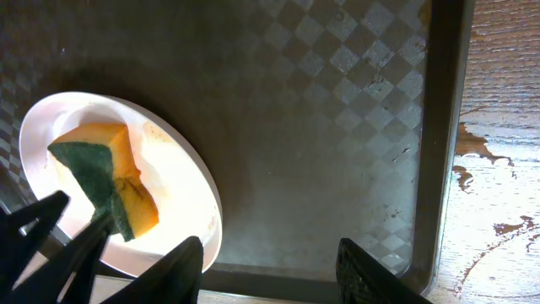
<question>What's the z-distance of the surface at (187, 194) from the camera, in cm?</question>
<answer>23.1 centimetres.</answer>
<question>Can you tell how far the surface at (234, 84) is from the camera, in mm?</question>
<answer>178 millimetres.</answer>
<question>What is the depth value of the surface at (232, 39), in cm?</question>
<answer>16.5 centimetres.</answer>
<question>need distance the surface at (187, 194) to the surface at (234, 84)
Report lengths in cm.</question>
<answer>10.7 centimetres.</answer>
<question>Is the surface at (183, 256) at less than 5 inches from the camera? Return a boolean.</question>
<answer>True</answer>
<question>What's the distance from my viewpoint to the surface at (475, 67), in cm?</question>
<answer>14.1 centimetres.</answer>
